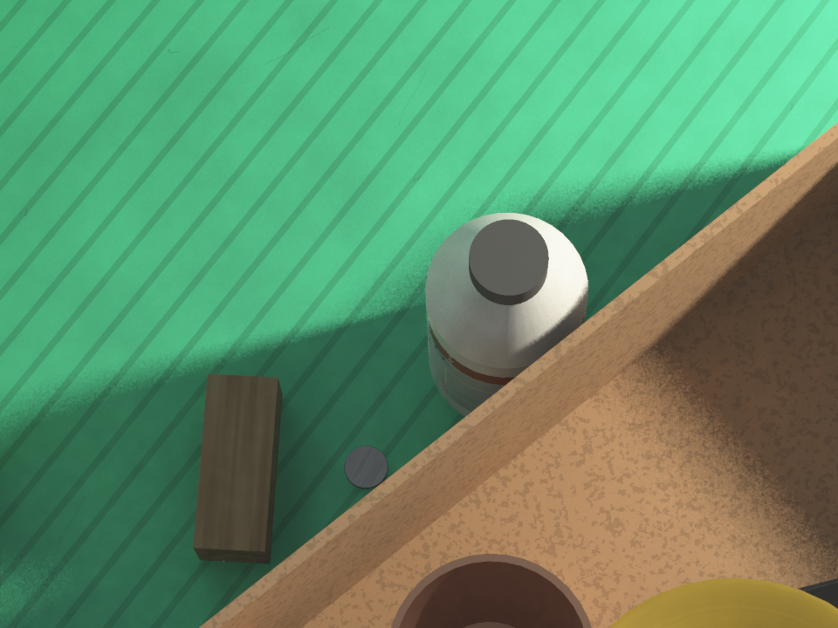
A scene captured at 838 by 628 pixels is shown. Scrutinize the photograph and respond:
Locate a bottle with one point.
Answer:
(499, 303)

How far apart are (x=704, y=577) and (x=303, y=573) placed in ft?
0.620

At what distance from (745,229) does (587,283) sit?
0.227ft

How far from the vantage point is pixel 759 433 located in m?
1.045

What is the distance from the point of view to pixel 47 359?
1.063m

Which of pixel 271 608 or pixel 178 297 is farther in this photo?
pixel 178 297

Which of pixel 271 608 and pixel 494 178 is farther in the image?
pixel 494 178

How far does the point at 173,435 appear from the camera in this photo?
1.053 metres

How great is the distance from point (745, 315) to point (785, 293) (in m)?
0.020

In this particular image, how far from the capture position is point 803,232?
1070 mm

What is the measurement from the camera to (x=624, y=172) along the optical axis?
42.60 inches

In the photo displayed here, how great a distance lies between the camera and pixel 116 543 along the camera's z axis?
3.412ft

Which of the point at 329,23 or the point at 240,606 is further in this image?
the point at 329,23

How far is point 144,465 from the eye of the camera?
1.049m

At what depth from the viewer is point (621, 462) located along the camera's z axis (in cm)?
104.3

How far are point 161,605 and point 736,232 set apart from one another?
285 mm

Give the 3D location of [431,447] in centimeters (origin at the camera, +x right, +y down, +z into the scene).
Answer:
(0.5, 5.0, 92.6)

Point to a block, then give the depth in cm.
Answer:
(238, 468), 102.0 cm

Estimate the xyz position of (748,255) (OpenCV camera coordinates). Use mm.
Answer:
(138, -24, 1035)
